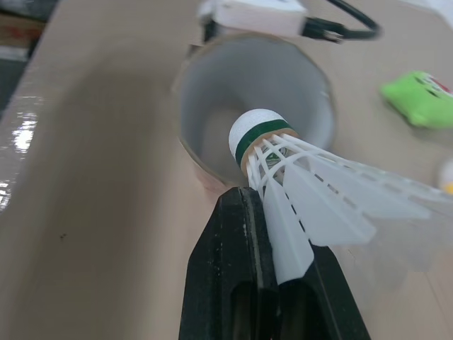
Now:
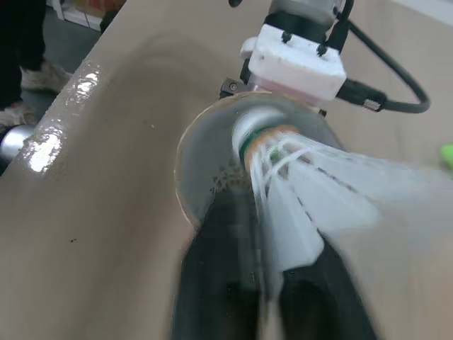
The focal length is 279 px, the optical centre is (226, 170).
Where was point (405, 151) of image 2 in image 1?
[356, 97]
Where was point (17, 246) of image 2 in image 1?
[10, 260]
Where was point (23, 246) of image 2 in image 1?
[16, 258]
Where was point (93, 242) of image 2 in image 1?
[91, 237]
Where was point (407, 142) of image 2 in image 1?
[356, 89]
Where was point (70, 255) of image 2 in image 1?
[71, 254]
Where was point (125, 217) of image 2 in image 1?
[118, 207]
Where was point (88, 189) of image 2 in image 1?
[71, 188]
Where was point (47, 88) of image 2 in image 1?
out of view
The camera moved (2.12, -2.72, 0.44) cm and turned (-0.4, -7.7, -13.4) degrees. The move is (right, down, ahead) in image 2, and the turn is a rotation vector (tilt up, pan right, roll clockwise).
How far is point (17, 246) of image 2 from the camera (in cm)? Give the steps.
Match in image 1: (10, 260)
Lens distortion: small
Corrected for the turn = (10, 260) rotated by (0.4, 7.7, 13.4) degrees = (52, 206)
Shift in y = 206 - 246 = -40 px
Pixels from centre = 206 - 170 = 36 px
Depth = (focal length * move down - pixels from centre * move ahead) / shift = (279 * (-2.72) - 36 * 0.44) / (-40) = (-758.88 - 15.84) / (-40) = -774.72 / (-40) = 19.4 cm
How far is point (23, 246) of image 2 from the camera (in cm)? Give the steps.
Match in image 1: (16, 258)
Lens distortion: small
Corrected for the turn = (16, 258) rotated by (0.4, 7.7, 13.4) degrees = (57, 206)
Shift in y = 206 - 246 = -40 px
Pixels from centre = 206 - 170 = 36 px
Depth = (focal length * move down - pixels from centre * move ahead) / shift = (279 * (-2.72) - 36 * 0.44) / (-40) = (-758.88 - 15.84) / (-40) = -774.72 / (-40) = 19.4 cm
